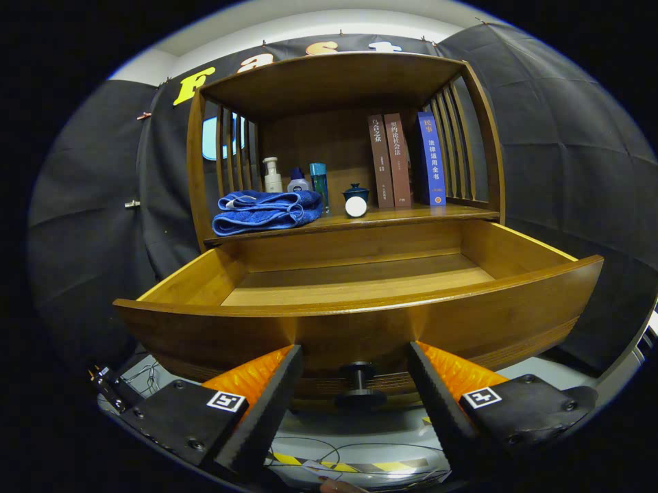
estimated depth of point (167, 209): 103.6 centimeters
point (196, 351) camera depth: 14.4 centimeters
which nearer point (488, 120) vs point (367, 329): point (367, 329)
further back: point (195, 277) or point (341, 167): point (341, 167)
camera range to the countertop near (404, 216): 34.6 centimeters
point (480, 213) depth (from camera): 31.2 centimeters
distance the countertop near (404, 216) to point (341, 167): 39.2 centimeters
